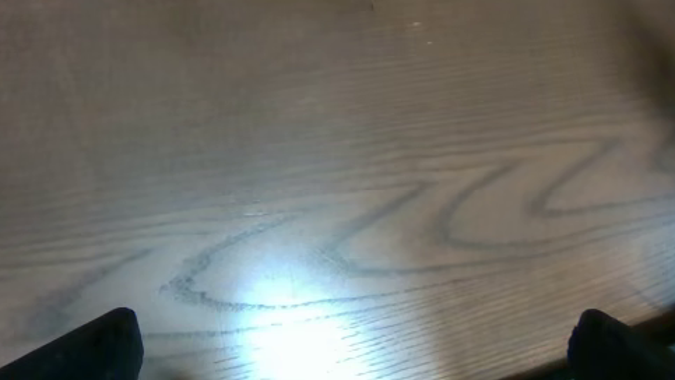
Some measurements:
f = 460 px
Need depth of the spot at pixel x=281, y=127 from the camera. 342 mm
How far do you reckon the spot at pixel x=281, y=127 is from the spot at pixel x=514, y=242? 230 mm
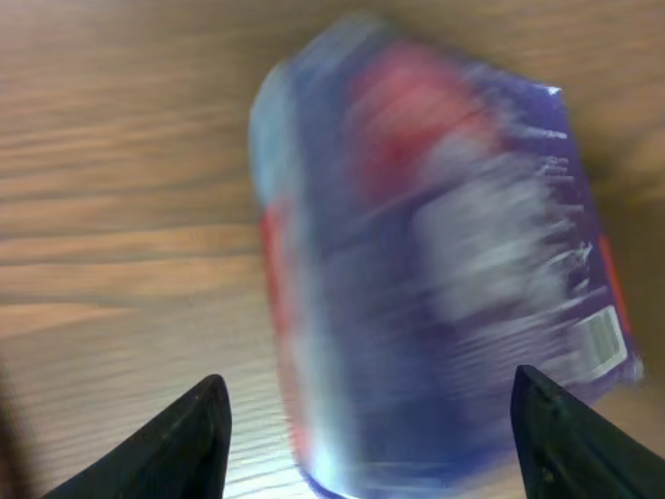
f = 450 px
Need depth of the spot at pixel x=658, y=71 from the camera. 239 mm
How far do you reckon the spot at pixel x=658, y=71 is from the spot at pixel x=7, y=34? 342 mm
